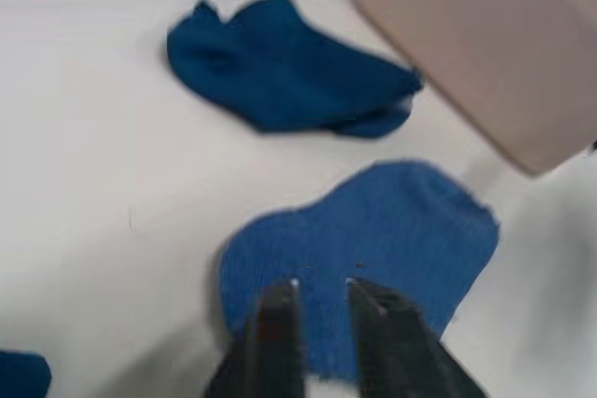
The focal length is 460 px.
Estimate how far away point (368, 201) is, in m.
0.224
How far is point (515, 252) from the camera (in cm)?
27.4
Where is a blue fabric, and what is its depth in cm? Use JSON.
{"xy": [263, 65], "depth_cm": 24.9}
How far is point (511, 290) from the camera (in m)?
0.247
